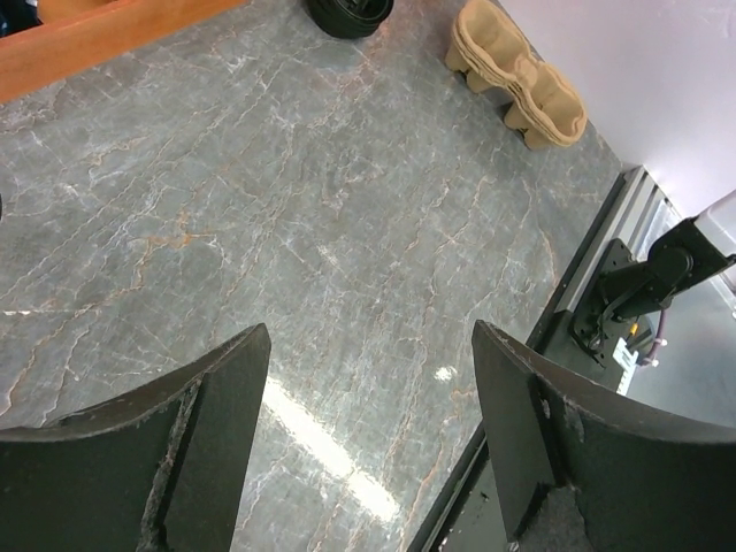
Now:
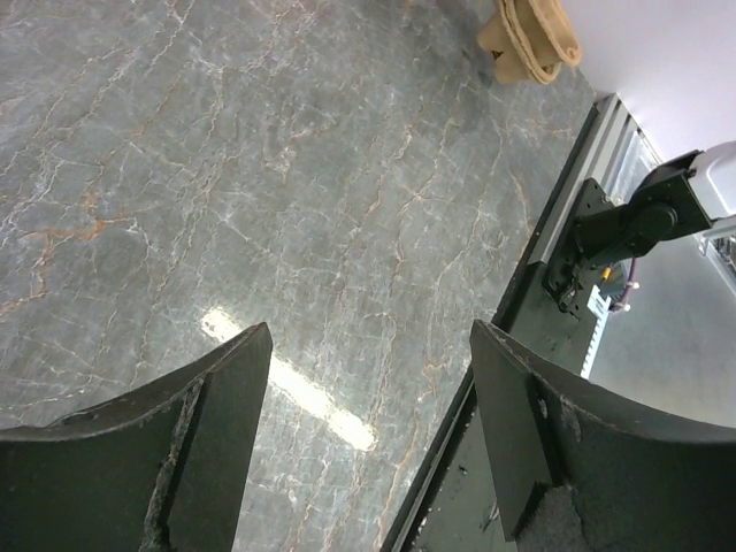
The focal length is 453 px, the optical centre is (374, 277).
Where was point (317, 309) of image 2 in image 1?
[358, 328]
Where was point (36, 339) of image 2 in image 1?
[130, 322]
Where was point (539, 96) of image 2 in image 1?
[568, 163]
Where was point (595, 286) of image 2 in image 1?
[621, 339]
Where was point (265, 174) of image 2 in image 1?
[321, 209]
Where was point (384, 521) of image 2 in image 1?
[406, 533]
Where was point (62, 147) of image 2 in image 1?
[168, 176]
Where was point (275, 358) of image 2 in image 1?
[318, 364]
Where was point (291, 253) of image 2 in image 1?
[339, 277]
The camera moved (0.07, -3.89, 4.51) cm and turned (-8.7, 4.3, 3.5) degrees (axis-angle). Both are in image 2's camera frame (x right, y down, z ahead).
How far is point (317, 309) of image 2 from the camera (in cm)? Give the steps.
Match in image 1: (358, 328)
Lens distortion: small
Corrected for the turn = (358, 328) rotated by (8.7, -4.3, -3.5) degrees = (325, 261)
Disparity in y = 261 - 309 = -48 px
Pixels from centre = 261 - 277 = -16 px
Depth = (focal length * move down - pixels from centre * move ahead) / disparity = (453 * (-3.89) - (-16) * 4.51) / (-48) = (-1762.17 - (-72.16)) / (-48) = -1690.01 / (-48) = 35.2 cm
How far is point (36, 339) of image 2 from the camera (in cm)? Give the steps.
Match in image 1: (130, 322)
Lens distortion: small
Corrected for the turn = (130, 322) rotated by (8.7, -4.3, -3.5) degrees = (87, 270)
Disparity in y = 270 - 339 = -69 px
Pixels from centre = 270 - 277 = -7 px
Depth = (focal length * move down - pixels from centre * move ahead) / disparity = (453 * (-3.89) - (-7) * 4.51) / (-69) = (-1762.17 - (-31.57)) / (-69) = -1730.6 / (-69) = 25.1 cm
